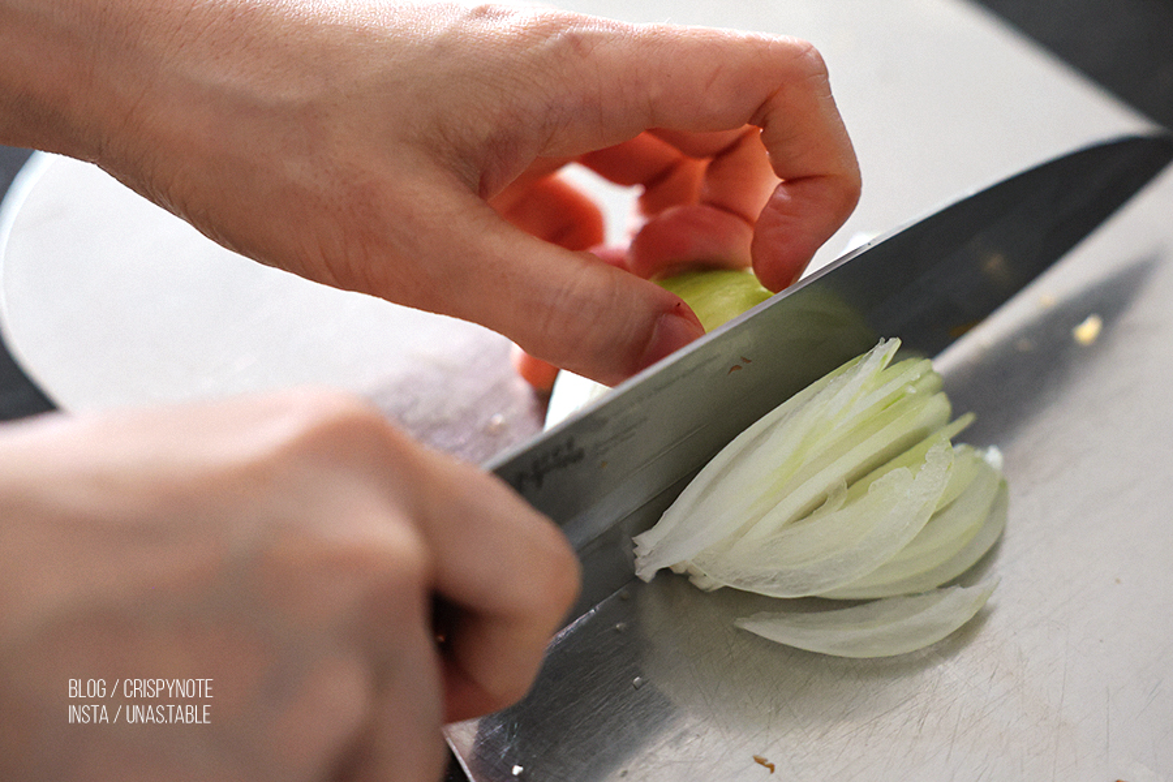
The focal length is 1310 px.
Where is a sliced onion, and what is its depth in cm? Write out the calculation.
Position in the image: (843, 502)
Opposite edges: (635, 544), (1000, 471)
Size in pixels = √((1000 - 635)² + (544 - 471)²) = 372 px
Actual size ≈ 7.5 cm
Depth = focal length × actual size / size in pixels = 1310 × 7.5 / 372 = 26.4 cm
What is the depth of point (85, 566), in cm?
16.4
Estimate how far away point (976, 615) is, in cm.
26.7
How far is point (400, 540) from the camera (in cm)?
17.5
